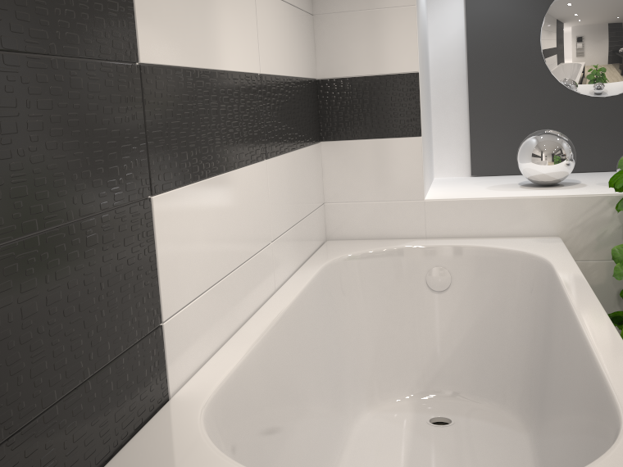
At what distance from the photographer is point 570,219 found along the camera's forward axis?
3.09 metres

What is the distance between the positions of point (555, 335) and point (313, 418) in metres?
0.83

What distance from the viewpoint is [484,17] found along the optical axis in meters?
3.78

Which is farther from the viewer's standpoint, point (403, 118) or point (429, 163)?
point (429, 163)

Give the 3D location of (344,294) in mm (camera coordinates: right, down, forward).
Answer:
(134, 246, 2966)

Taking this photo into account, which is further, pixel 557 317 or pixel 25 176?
pixel 557 317

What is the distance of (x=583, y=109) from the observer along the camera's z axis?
3.76 metres

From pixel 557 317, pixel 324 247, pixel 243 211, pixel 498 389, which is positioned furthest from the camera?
pixel 324 247

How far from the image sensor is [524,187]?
3.41 m

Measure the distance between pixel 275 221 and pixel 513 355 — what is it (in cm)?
114

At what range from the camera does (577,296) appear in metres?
2.21

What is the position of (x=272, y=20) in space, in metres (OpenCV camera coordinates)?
(-0.14, -0.75, 2.51)

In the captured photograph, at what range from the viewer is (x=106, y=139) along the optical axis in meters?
1.36

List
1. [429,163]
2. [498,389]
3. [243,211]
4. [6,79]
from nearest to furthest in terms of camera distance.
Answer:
1. [6,79]
2. [243,211]
3. [498,389]
4. [429,163]

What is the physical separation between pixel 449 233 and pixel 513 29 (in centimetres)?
128

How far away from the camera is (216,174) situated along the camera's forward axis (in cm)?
193

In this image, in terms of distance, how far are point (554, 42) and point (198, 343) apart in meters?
2.75

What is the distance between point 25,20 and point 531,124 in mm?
3174

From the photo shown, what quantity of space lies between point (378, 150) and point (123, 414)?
204cm

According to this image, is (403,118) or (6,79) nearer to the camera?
(6,79)

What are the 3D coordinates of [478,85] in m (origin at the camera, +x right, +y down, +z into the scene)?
(0.89, -0.79, 3.85)

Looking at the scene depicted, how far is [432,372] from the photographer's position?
123 inches

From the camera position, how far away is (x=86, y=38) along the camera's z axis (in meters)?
1.28
